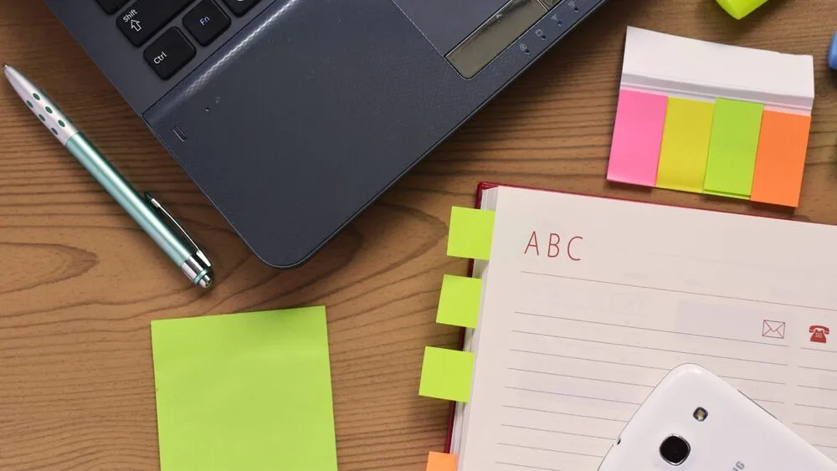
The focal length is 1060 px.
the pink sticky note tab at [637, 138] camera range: 46.1 cm.
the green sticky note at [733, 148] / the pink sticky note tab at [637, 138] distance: 4.2 cm.
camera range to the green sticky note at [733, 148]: 46.0 cm.
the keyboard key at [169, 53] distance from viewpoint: 42.5 cm.
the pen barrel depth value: 45.3 cm.
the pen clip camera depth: 45.9 cm.
